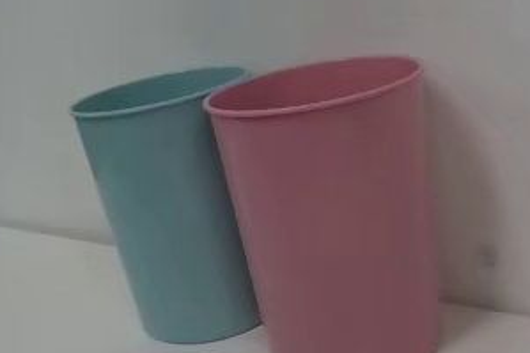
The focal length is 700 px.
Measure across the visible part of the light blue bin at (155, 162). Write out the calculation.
True span ≈ 26.0 cm
Opposite edges: (157, 77), (171, 341)
Apparent span = √((171 - 157)² + (341 - 77)²) = 264 px
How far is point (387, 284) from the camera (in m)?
0.51
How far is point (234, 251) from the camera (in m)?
0.61
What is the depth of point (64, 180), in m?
0.95
